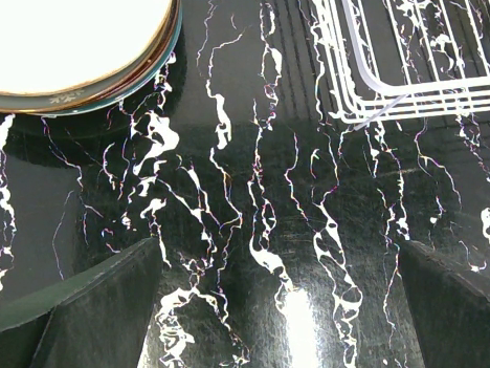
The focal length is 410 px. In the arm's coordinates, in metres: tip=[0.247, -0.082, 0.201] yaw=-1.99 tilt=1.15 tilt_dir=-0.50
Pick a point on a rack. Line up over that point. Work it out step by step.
Rack: at (431, 30)
Where the gripper would land: (243, 285)
Offset right in the image ≈ 0.188 m
Offset up in the image ≈ 0.267 m
Image right, in the arm's axes = (cos(yaw), sin(yaw)) = (cos(-1.99), sin(-1.99)) = (-0.407, -0.913)
Image up, in the arm's axes = (-sin(yaw), cos(yaw)) = (0.913, -0.407)
Move = offset right × image right + offset up × image up = 0.188 × (-0.407, -0.913) + 0.267 × (0.913, -0.407) = (0.167, -0.280) m
Goal = tip + move = (0.247, -0.082) + (0.167, -0.280) = (0.414, -0.362) m
Distance to move = √(0.167² + (-0.280)²) = 0.326 m
Lined up before moving (within 0.02 m)? 0.326 ≥ 0.02, so no
